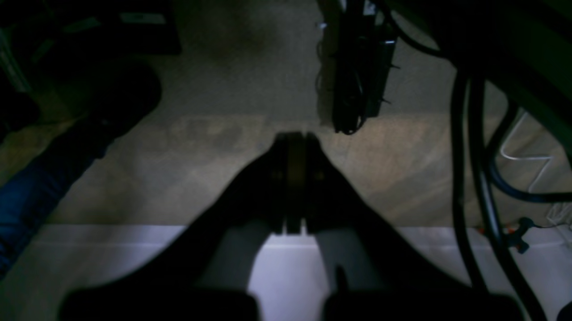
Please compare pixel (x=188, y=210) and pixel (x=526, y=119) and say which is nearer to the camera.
pixel (x=526, y=119)
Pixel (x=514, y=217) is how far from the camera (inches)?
37.5 inches
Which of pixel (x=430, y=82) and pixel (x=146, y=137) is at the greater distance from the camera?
pixel (x=146, y=137)
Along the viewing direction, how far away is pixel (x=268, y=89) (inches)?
22.8 inches
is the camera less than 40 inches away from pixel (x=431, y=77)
yes
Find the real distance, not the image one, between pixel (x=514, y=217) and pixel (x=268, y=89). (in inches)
42.9 inches
